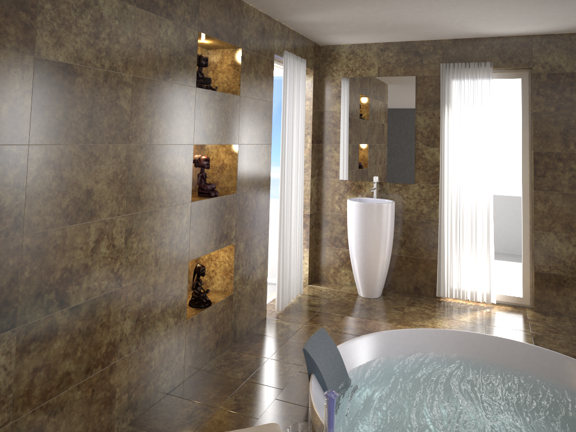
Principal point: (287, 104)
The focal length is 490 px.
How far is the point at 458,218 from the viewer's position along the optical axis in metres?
4.62

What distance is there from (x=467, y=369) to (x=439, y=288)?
1.63m

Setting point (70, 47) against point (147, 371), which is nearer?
point (70, 47)

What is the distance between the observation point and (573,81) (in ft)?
14.3

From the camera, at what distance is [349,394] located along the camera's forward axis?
266cm

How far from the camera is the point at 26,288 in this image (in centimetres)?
194

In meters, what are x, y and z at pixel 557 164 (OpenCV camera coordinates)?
(2.41, 0.54, 4.34)

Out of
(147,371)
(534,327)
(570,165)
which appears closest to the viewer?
(147,371)

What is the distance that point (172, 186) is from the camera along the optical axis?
283 centimetres

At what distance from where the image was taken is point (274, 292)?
475cm

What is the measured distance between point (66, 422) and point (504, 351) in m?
2.59

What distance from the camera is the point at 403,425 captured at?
94.7 inches

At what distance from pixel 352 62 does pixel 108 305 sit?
3489 mm

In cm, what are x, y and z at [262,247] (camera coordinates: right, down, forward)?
(-20, 116, 396)

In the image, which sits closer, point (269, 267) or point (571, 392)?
point (571, 392)

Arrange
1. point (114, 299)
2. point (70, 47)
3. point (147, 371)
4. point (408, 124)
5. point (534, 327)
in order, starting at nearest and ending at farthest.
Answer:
point (70, 47)
point (114, 299)
point (147, 371)
point (534, 327)
point (408, 124)

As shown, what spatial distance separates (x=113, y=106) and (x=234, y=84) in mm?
1322

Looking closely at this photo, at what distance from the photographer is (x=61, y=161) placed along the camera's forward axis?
2098 mm

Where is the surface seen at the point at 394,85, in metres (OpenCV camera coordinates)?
(1.08, -0.19, 4.95)

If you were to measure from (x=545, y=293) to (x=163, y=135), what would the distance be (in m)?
3.68

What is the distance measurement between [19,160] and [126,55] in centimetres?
77

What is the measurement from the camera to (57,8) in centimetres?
208

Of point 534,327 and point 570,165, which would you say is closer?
point 534,327
